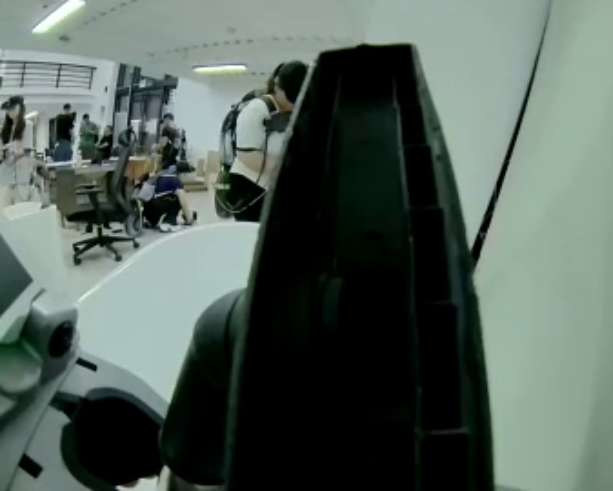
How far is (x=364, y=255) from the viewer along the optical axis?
101 millimetres

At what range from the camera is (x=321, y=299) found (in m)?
0.094

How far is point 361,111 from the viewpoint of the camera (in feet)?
0.450

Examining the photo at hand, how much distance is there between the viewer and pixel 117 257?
244.3cm

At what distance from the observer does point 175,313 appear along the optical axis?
95.8cm

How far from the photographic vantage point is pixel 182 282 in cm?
99.9

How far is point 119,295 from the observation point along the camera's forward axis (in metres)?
0.809
